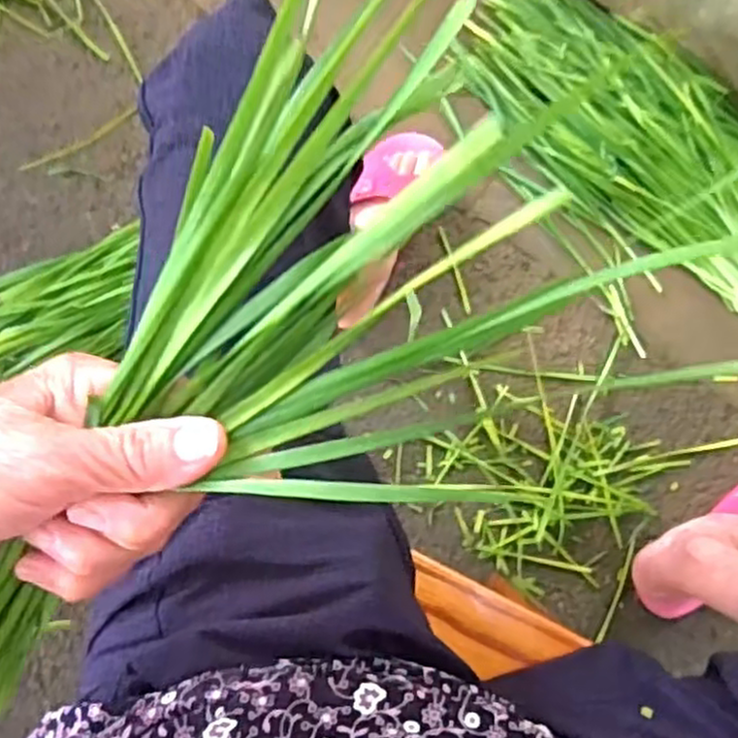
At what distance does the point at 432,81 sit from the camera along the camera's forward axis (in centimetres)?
39.3

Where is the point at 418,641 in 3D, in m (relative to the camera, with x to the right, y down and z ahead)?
(0.024, 0.131, 0.339)

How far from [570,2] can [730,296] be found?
37.6 cm

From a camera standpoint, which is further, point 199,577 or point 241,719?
point 199,577

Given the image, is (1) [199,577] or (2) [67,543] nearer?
(2) [67,543]

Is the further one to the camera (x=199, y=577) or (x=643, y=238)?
(x=643, y=238)

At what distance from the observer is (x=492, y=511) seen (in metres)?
0.789

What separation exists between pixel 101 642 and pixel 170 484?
0.186m

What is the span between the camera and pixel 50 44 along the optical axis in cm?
85.2

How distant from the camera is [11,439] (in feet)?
0.690

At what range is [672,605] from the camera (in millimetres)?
740

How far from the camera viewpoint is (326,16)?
2.845 ft

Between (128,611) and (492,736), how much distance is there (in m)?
0.182

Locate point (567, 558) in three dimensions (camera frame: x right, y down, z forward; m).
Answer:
(0.220, 0.210, 0.782)

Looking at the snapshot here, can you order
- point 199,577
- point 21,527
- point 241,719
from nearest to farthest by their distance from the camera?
point 21,527, point 241,719, point 199,577

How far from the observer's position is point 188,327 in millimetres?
228

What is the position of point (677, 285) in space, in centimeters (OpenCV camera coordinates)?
(35.9, -9.6, 84.1)

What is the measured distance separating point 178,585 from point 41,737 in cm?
11.0

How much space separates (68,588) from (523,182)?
2.298ft

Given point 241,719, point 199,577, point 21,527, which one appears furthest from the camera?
point 199,577

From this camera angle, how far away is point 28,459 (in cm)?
20.8

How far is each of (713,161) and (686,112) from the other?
0.061 meters

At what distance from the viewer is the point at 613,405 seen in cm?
81.0
